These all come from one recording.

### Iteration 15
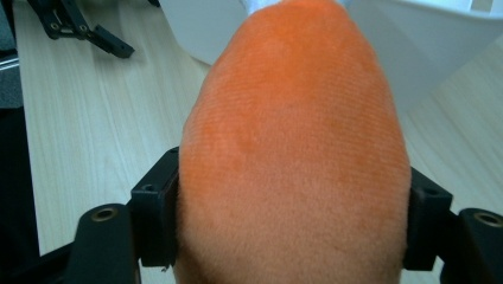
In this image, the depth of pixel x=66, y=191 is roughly 9.3 in.
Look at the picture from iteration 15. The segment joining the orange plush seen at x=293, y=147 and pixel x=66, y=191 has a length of 10.0 in.

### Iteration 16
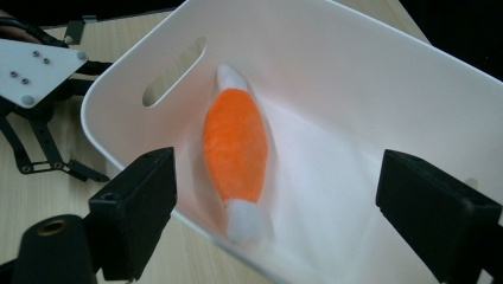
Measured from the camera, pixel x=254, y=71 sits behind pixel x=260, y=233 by 1.9 in.
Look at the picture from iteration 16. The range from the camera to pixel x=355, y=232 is 10.6 in.
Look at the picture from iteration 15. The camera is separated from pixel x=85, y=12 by 12.3 in.
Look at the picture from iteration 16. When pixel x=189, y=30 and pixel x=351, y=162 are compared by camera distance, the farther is pixel x=351, y=162.
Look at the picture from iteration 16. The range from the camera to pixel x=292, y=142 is 12.2 in.
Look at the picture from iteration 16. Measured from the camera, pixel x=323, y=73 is 10.7 in away.
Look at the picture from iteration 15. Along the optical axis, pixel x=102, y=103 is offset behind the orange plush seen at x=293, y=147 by 8.0 in.
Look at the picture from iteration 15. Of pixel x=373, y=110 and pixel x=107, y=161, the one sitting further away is pixel x=107, y=161.
